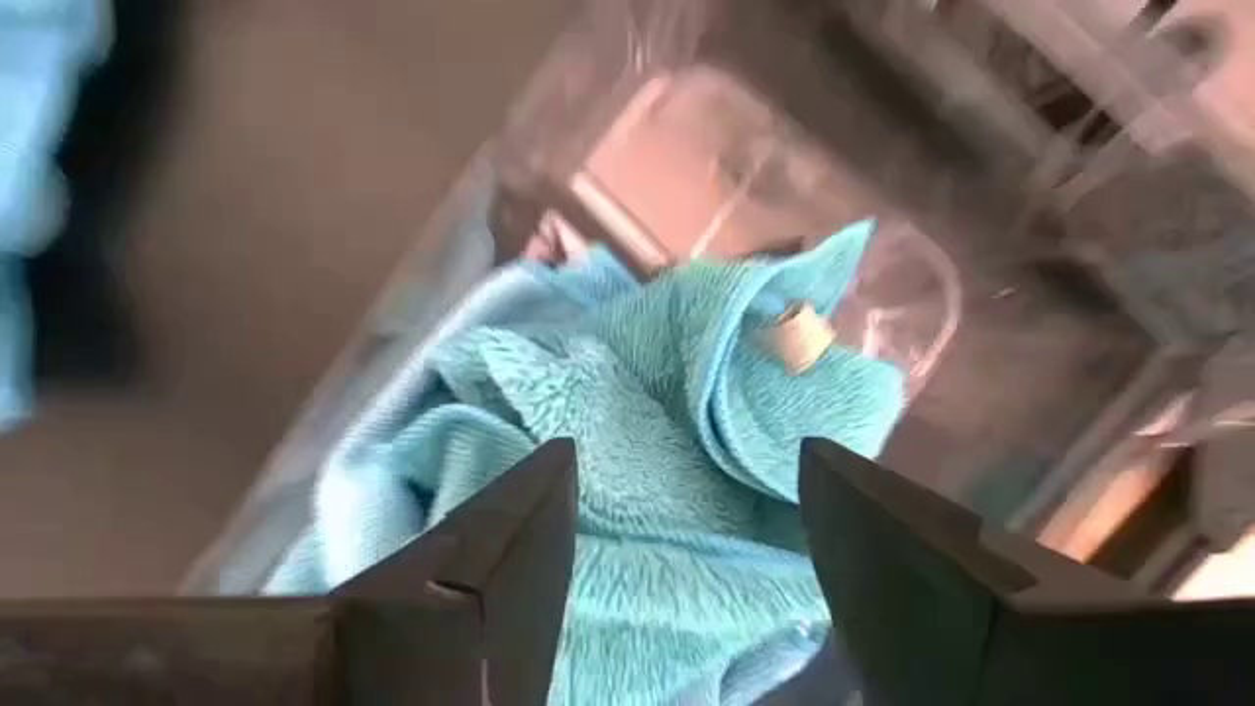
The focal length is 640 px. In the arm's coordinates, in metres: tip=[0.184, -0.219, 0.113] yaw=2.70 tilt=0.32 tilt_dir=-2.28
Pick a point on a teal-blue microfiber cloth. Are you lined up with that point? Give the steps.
Teal-blue microfiber cloth: pixel (624, 365)
Going straight down, the gripper lands at: (649, 415)
Offset right in the image: about -0.006 m
Offset up in the image: about 0.014 m
Image right, in the arm's axes = (cos(yaw), sin(yaw)) = (cos(2.70), sin(2.70)) = (-0.904, 0.427)
Image up, in the arm's axes = (-sin(yaw), cos(yaw)) = (-0.427, -0.904)
Move = offset right * image right + offset up * image up = -0.006 * (-0.904, 0.427) + 0.014 * (-0.427, -0.904) = (-0.001, -0.015) m
New position = tip + move = (0.184, -0.219) + (-0.001, -0.015) = (0.183, -0.234) m
Length of the move = sqrt((-0.001)^2 + (-0.015)^2) = 0.015 m
Lined up (within 0.02 m)? 0.015 < 0.02, so yes
